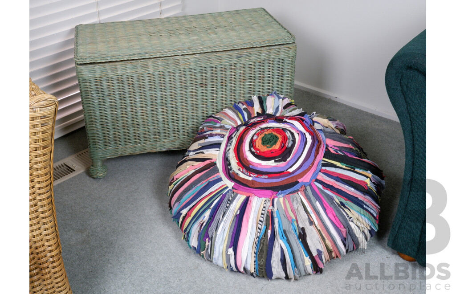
What's the end-to-end length of the wicker chest lid? Use m. Number only. Answer: 0.81
Is the round rag pouf more than 2 m wide, edge to edge? Yes or no? Answer: no
Could you tell me how far apart the round rag pouf near <274, 190> and the wicker chest lid near <178, 35> really are? Use m. Number only. Answer: 0.73
What's the z-distance of the wicker chest lid from the camera? Use m. Number only. Answer: 2.48
Report the longest visible dimension of the green painted wicker blanket box. Use m. Number only. Answer: 0.82
